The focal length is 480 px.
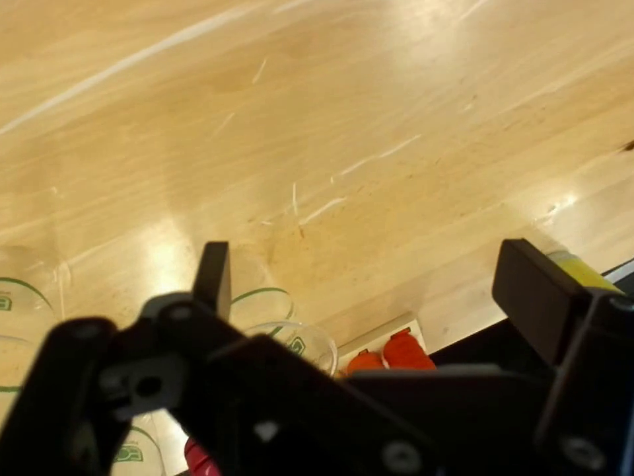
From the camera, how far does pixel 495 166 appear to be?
0.412 metres

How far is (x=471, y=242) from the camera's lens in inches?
17.73

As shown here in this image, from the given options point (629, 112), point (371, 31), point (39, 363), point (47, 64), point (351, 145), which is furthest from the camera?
point (629, 112)

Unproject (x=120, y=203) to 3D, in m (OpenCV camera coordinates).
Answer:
(-0.136, -0.024, 0.327)

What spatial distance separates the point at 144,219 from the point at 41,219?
6.6cm

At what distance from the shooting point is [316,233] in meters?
0.393

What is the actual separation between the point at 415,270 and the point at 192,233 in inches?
8.13

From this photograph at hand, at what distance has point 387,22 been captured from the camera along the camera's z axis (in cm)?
31.9

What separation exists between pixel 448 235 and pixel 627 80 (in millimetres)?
184

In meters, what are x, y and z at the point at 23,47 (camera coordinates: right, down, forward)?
(-0.164, -0.106, 0.261)

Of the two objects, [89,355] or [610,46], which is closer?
[89,355]

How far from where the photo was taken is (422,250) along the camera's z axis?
1.439 feet

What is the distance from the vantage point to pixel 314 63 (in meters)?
0.318

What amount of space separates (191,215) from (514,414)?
296mm

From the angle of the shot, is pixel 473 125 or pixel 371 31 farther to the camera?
pixel 473 125

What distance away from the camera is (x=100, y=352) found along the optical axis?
0.095m

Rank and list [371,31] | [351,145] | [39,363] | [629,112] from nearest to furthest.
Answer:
[39,363], [371,31], [351,145], [629,112]

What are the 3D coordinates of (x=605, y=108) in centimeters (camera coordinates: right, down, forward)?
(23.6, -10.7, 41.4)

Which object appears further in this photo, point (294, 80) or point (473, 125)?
point (473, 125)

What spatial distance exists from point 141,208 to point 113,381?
0.829 ft

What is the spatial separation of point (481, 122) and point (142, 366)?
34.4 cm

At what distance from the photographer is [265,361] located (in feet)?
0.286

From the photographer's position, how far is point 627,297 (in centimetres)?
12.5
